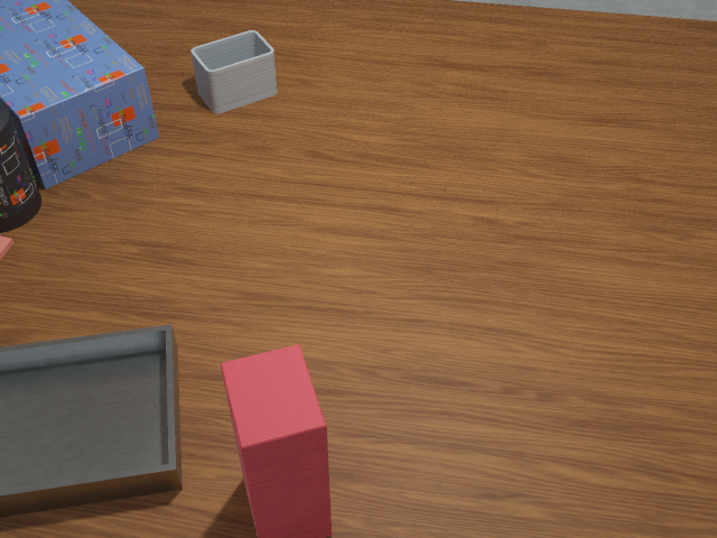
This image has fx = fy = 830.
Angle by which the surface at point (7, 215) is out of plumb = 1 deg
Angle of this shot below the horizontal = 47 deg
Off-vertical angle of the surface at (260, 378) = 90 deg
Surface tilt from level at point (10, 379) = 0 deg
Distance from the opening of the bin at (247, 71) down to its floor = 4.6 centimetres
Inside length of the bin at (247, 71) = 6.6 centimetres
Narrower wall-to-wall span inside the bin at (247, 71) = 4.3 centimetres
